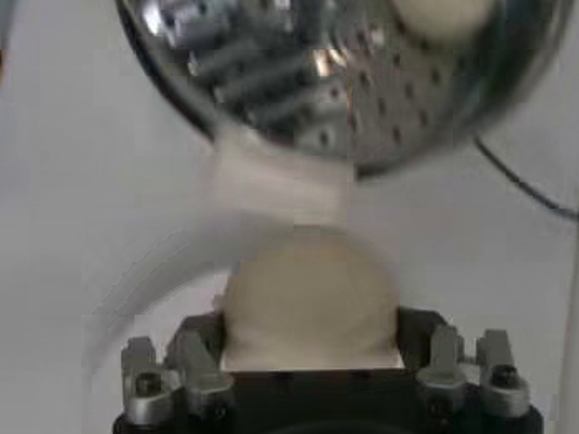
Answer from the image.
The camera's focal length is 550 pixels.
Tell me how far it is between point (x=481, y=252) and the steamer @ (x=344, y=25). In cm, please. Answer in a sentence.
The segment joining point (x=481, y=252) and the steamer @ (x=344, y=25) has a length of 29.6 centimetres.
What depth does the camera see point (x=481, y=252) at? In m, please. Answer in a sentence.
Point (x=481, y=252) is at a depth of 0.565 metres.
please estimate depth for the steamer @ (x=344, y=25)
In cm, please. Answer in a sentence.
The steamer @ (x=344, y=25) appears at a camera distance of 38.7 centimetres.
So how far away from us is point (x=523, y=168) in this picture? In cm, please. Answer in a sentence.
Seen from the camera, point (x=523, y=168) lies at a depth of 57.7 centimetres.
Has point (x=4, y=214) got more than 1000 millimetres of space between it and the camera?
No.
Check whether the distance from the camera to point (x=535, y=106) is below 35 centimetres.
No.
